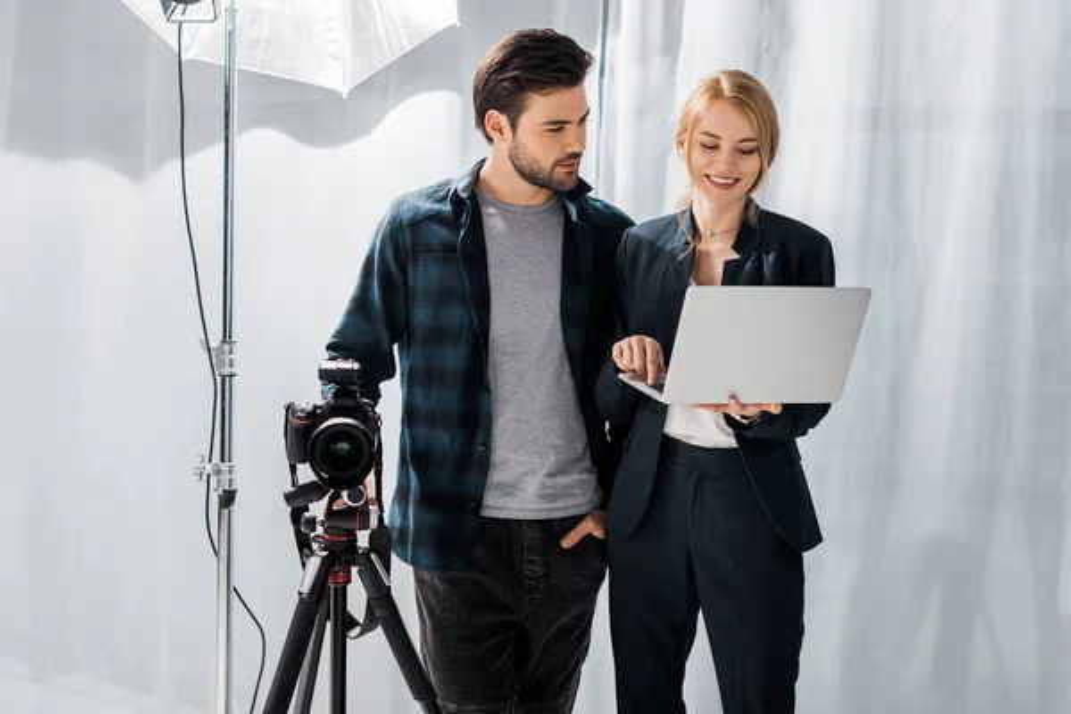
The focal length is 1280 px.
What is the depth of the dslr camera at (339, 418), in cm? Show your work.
Opposite edges: (337, 359), (337, 490)
True span ~ 16.1 cm
Span in the image = 490 - 359 = 131 px
Depth = focal length * true span / span in the image = 1280 * 16.1 / 131 = 157.3 cm
